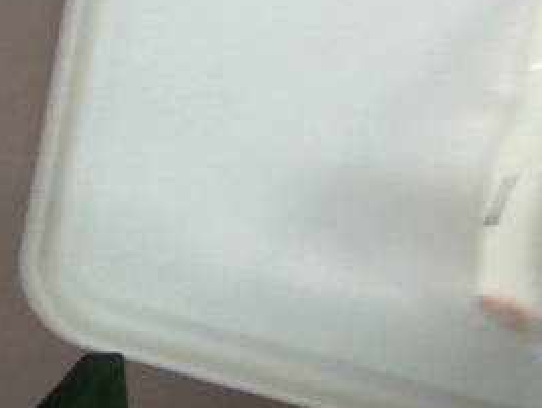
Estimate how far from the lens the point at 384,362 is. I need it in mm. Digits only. 337
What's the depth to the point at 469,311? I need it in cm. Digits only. 32.3
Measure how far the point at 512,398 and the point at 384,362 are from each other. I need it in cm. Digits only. 5.6
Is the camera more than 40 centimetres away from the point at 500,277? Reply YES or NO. NO
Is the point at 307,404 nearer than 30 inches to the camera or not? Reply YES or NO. YES
